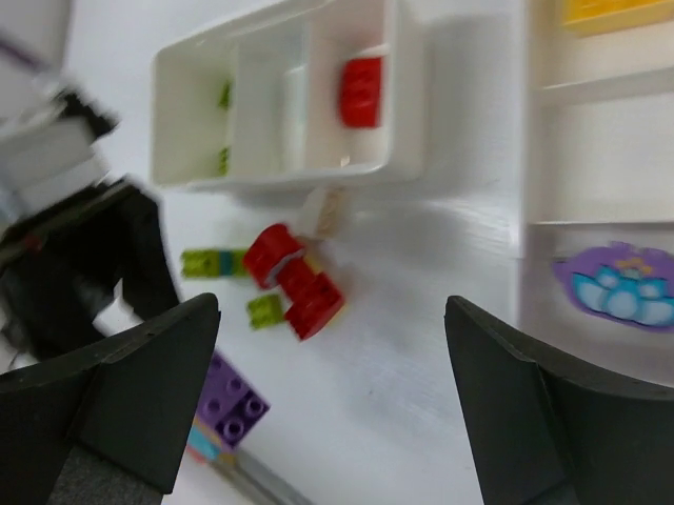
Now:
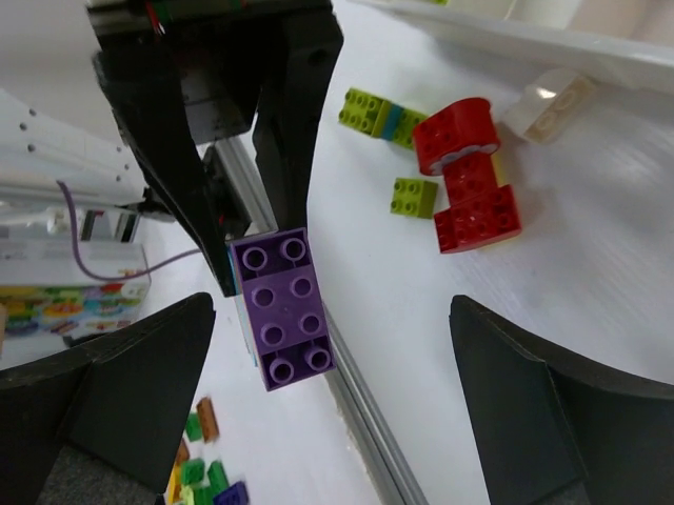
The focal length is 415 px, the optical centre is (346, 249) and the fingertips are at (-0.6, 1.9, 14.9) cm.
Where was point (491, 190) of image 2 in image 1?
[312, 280]
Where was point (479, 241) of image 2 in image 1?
[322, 319]
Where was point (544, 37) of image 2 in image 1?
[294, 176]
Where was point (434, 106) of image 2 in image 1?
[252, 240]
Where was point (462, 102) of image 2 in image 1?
[266, 230]
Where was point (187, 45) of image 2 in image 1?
[62, 247]
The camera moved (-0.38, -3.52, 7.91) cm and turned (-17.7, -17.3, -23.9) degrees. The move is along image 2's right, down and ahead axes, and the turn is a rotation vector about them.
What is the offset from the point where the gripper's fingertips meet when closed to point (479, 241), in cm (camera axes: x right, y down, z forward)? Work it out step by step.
Same point in image 1: (322, 319)
Lens distortion: small
Without the rotation = (322, 319) rotated by (17.7, 17.3, 23.9) degrees = (446, 203)
Shift in y = 203 - 241 = -38 px
Pixels from centre = 203 - 249 = -46 px
Depth = (focal length * move down - pixels from centre * move ahead) / shift = (415 * (-3.52) - (-46) * 7.91) / (-38) = (-1460.8 - (-363.86)) / (-38) = -1096.94 / (-38) = 28.9 cm
Right of the camera = (x - centre x) * depth / focal length = (479 - 346) * 28.9 / 415 = 9.3 cm
Down from the camera = (y - centre y) * depth / focal length = (241 - 249) * 28.9 / 415 = -0.6 cm
Offset = (right, down, depth) - fingertips = (9.3, -0.6, 28.9) - (-0.6, 1.9, 14.9) = (9.9, -2.5, 14.0) cm
Is that point where the fingertips would close? no
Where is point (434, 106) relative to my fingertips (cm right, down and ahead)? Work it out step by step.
Same point in image 1: (252, 240)
Lens distortion: small
Without the rotation = (252, 240) rotated by (17.7, 17.3, 23.9) degrees = (414, 97)
Shift in x = 414 - 434 = -20 px
Pixels from centre = 414 - 346 = 68 px
Depth = (focal length * move right - pixels from centre * move ahead) / shift = (415 * (-0.38) - 68 * 7.91) / (-20) = (-157.7 - 537.88) / (-20) = -695.58 / (-20) = 34.8 cm
Right of the camera = (x - centre x) * depth / focal length = (434 - 346) * 34.8 / 415 = 7.4 cm
Down from the camera = (y - centre y) * depth / focal length = (106 - 249) * 34.8 / 415 = -12.0 cm
Offset = (right, down, depth) - fingertips = (7.4, -12.0, 34.8) - (-0.6, 1.9, 14.9) = (8.0, -13.9, 19.9) cm
Is that point where the fingertips would close? no
